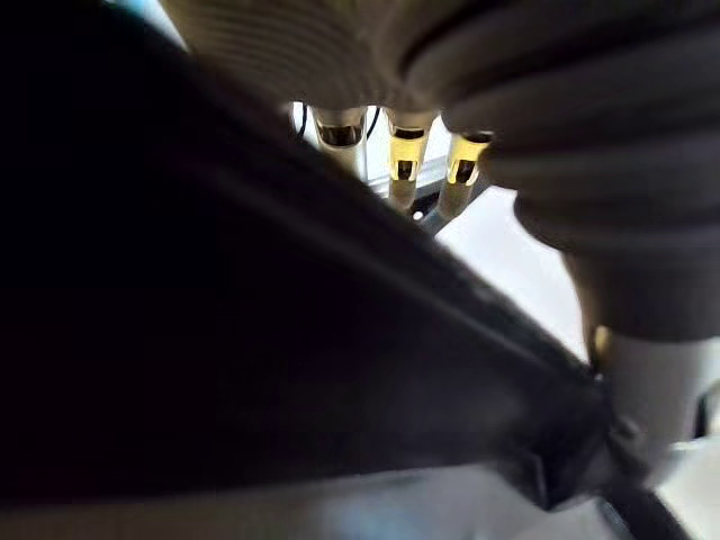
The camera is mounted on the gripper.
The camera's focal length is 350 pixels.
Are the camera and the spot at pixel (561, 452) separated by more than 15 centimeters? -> Nope.
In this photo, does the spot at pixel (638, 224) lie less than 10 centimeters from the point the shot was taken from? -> Yep.
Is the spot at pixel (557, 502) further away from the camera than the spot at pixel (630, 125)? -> Yep.
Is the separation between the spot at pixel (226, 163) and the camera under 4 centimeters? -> Nope.
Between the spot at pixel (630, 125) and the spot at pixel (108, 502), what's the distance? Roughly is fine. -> Around 11 centimeters.
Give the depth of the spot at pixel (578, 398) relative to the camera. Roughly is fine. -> Around 10 centimeters.
